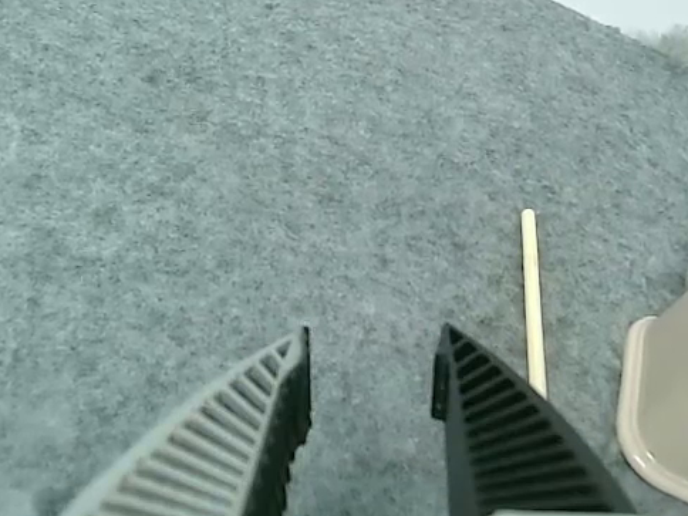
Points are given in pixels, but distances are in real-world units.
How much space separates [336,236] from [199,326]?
0.205 feet

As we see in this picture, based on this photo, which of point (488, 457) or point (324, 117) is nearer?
point (488, 457)

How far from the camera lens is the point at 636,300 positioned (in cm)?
26.1

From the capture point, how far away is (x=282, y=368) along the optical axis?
0.12m

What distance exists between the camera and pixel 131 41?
11.15 inches

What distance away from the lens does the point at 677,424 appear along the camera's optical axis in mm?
200

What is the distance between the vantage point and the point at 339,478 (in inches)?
7.73

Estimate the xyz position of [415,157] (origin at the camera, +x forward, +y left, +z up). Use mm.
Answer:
(281, -32, 45)

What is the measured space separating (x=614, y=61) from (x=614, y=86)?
0.075 ft

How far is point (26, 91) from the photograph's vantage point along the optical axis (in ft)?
0.84

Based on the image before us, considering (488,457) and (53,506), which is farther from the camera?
(53,506)

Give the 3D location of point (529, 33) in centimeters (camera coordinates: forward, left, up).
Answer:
(35.5, -10.5, 12.7)

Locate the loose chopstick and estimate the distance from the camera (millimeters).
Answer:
(533, 300), 246 millimeters

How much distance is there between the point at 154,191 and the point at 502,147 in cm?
15.7

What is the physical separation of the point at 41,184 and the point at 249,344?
0.10 metres

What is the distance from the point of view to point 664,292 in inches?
10.53

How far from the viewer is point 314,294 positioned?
23.1cm

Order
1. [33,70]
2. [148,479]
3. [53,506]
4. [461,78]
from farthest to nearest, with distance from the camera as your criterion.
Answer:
[461,78], [33,70], [53,506], [148,479]
